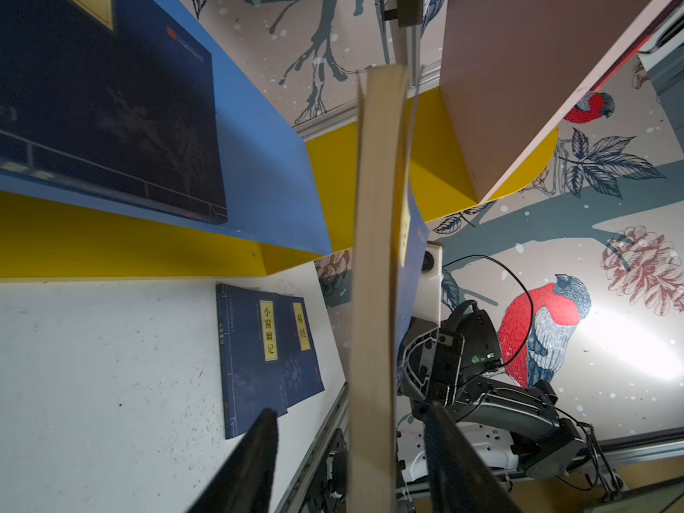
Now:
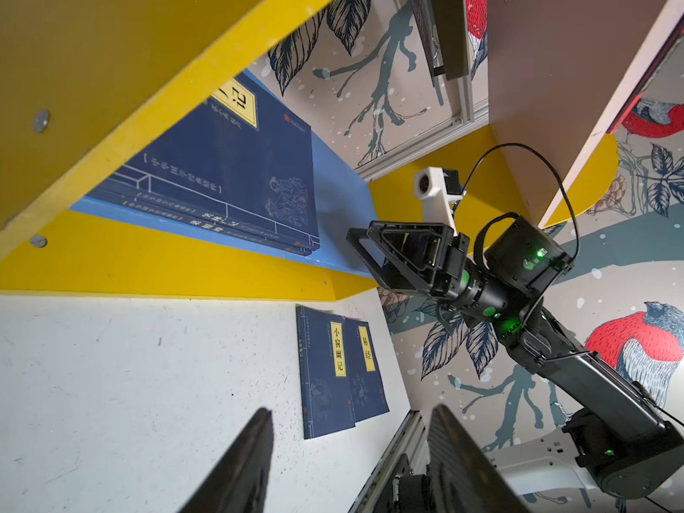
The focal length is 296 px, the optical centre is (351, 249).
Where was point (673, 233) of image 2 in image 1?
[582, 213]
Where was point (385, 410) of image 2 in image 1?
[321, 389]
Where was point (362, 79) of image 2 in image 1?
[300, 15]
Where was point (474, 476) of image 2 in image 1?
on the gripper
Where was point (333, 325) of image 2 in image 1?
[263, 303]
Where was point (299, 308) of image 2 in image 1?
[220, 286]
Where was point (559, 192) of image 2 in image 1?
[513, 164]
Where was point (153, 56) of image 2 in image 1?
out of view
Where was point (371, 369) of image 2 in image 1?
[306, 348]
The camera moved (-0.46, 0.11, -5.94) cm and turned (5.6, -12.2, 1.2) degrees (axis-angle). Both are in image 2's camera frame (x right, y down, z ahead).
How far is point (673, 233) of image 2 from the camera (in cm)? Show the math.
In image 1: (582, 213)
Lens distortion: small
Without the rotation = (582, 213) rotated by (-5.6, 12.2, -1.2) degrees = (702, 231)
Shift in x = 702 - 673 = 29 px
Pixels from centre = 702 - 351 = 351 px
Depth = (focal length * move right - pixels from centre * move ahead) / shift = (296 * (-0.46) - 351 * (-5.94)) / 29 = (-136.16 - (-2084.94)) / 29 = 1948.78 / 29 = 67.2 cm
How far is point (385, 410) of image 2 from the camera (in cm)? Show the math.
In image 1: (321, 389)
Lens distortion: small, but non-square pixels can throw off triangulation
Depth by eye ≈ 62.7 cm
